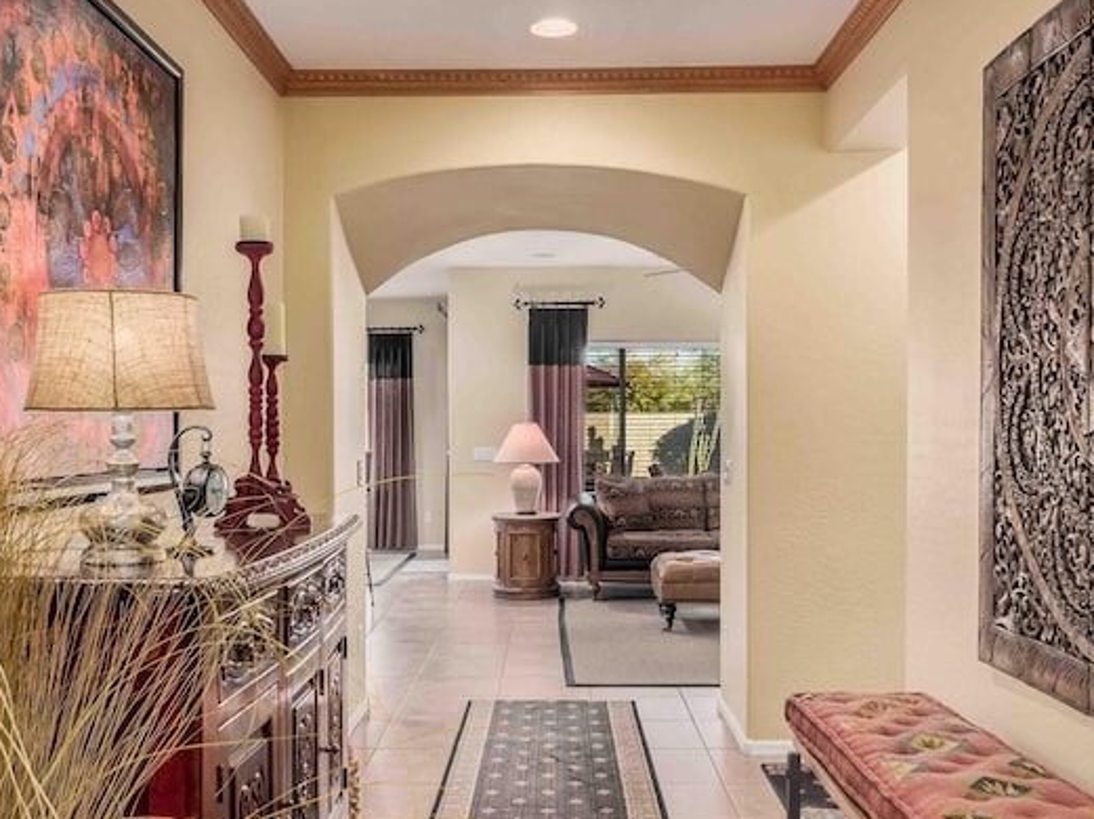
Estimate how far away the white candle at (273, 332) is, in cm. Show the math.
Edge pixels: (275, 300), (275, 356)
True size ≈ 15.4 cm
Apparent size = 356 − 300 = 56 px
Focal length ≈ 1030 px
Distance from the camera = focal length × true size ÷ apparent size = 1030 × 15.4 ÷ 56 = 283.2 cm
